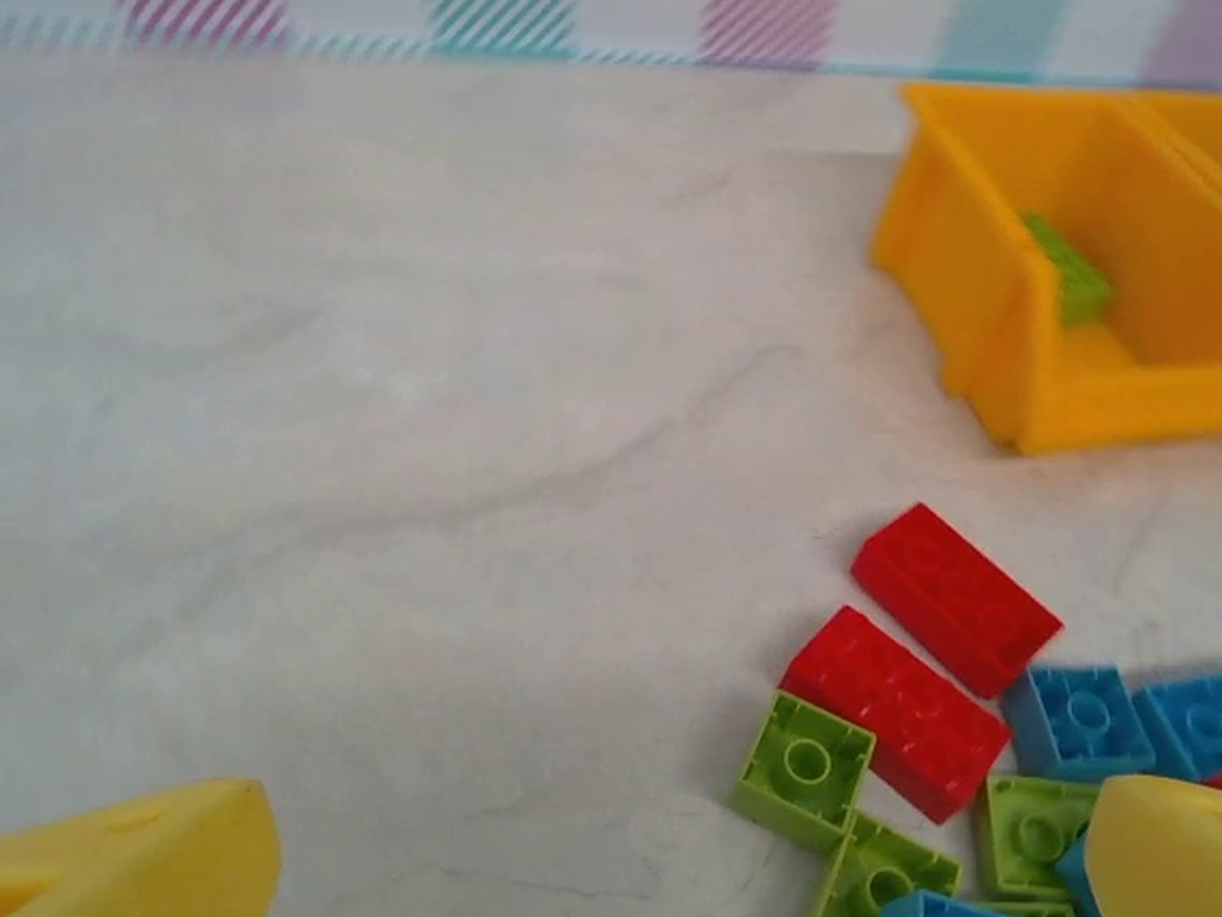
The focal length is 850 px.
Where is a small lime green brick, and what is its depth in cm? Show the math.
Location: (799, 780)
Endpoints: (779, 832), (833, 715)
Span in pixels = sqrt((833 - 779)^2 + (832 - 715)^2) = 129 px
Actual span: about 3.6 cm
Depth = focal length * actual span / span in pixels = 850 * 3.6 / 129 = 23.7 cm
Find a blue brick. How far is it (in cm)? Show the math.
Location: (1070, 716)
Endpoints: (1010, 725), (1141, 725)
Span in pixels = 1141 - 1010 = 131 px
Actual span: about 3.8 cm
Depth = focal length * actual span / span in pixels = 850 * 3.8 / 131 = 24.7 cm
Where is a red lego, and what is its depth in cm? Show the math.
Location: (948, 593)
Endpoints: (876, 533), (1025, 664)
Span in pixels = sqrt((1025 - 876)^2 + (664 - 533)^2) = 198 px
Actual span: about 6.2 cm
Depth = focal length * actual span / span in pixels = 850 * 6.2 / 198 = 26.6 cm
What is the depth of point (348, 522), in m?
0.290
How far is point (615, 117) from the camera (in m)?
0.485
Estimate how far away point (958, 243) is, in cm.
35.7
